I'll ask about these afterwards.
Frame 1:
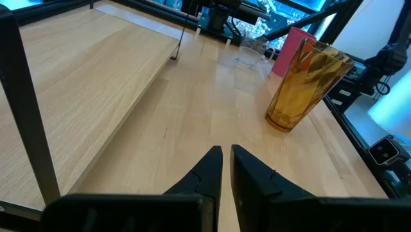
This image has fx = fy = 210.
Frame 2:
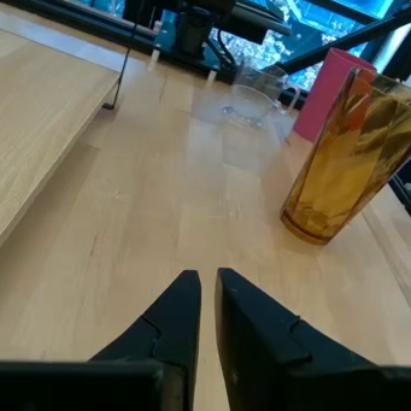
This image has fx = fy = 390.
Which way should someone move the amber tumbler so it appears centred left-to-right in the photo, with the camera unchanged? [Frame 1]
left
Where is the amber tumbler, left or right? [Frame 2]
right
